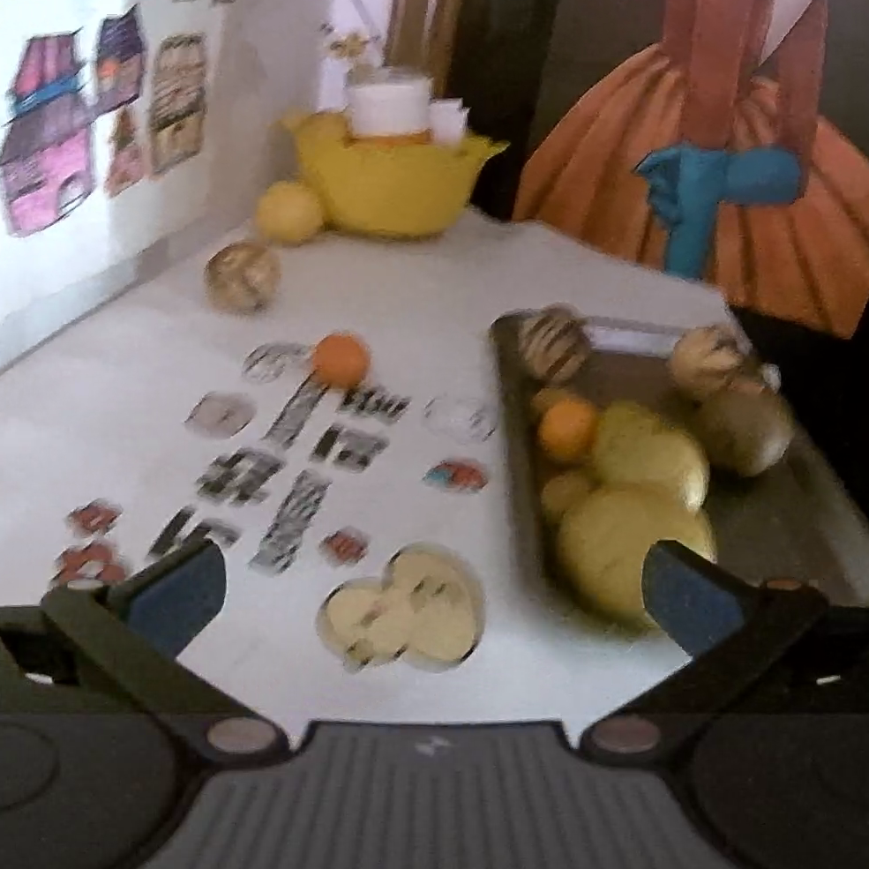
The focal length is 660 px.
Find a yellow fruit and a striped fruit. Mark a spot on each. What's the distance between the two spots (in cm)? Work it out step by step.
Yellow fruit: at (289, 213), depth ≈ 54.3 cm
Striped fruit: at (243, 276), depth ≈ 41.9 cm
Difference in the image plane ≈ 7.6 cm
Depth difference = 54.3 − 41.9 = 12.4 cm
Straight-line distance = √(difference in the image plane² + depth difference²) = √(7.6² + 12.4²) = 14.5 cm
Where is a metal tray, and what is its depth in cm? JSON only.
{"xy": [806, 517], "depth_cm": 32.5}
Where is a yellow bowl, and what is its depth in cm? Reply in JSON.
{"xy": [392, 186], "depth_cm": 56.0}
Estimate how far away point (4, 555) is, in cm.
21.6
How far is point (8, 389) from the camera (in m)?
0.305
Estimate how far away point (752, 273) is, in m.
0.910
